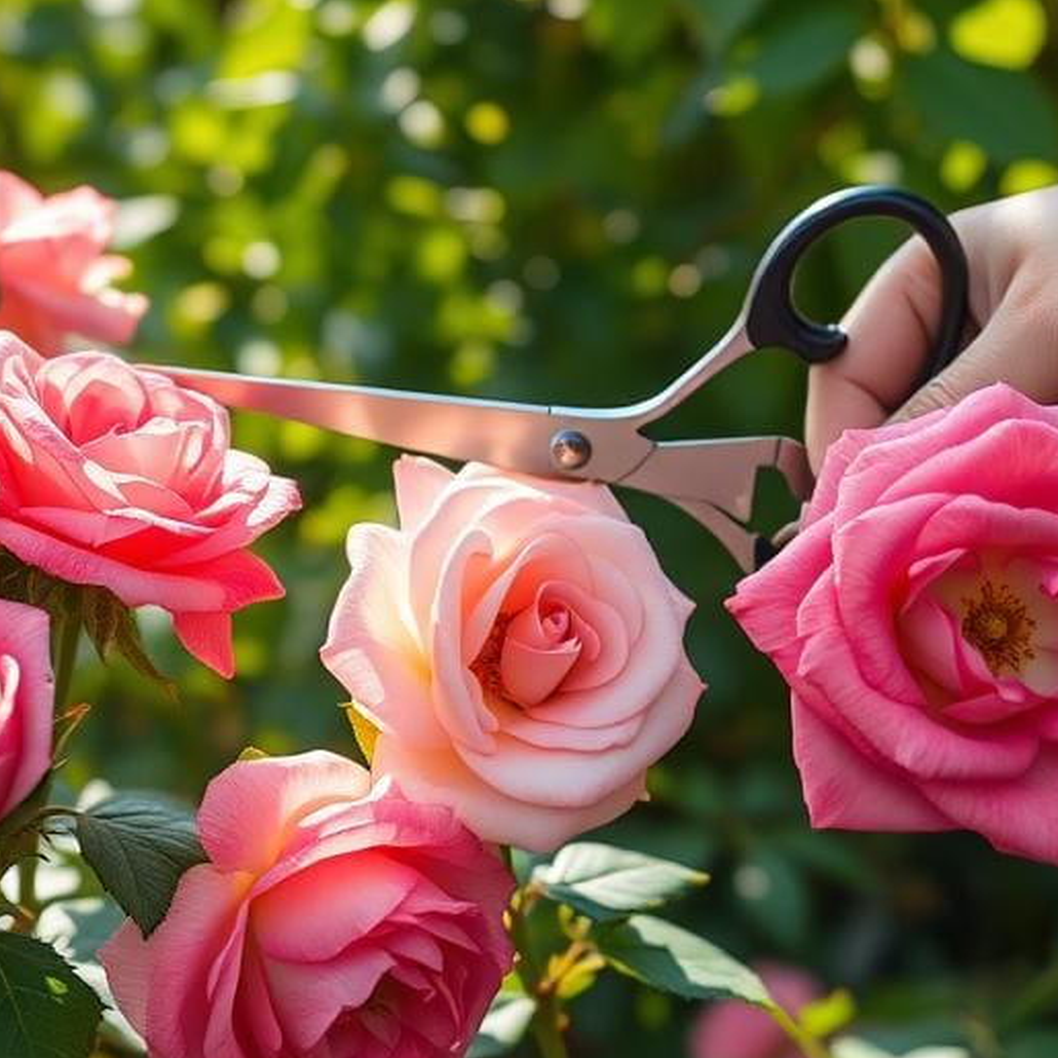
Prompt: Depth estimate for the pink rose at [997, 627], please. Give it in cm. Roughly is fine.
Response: 68

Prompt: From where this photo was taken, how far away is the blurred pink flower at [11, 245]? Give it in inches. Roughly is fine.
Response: 32

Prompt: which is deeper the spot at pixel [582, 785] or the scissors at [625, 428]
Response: scissors at [625, 428]

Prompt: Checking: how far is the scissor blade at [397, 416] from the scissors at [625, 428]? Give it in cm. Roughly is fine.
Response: 6

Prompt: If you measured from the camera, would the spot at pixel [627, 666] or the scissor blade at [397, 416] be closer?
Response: spot at pixel [627, 666]

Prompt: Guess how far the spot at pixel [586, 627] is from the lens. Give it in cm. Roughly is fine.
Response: 68

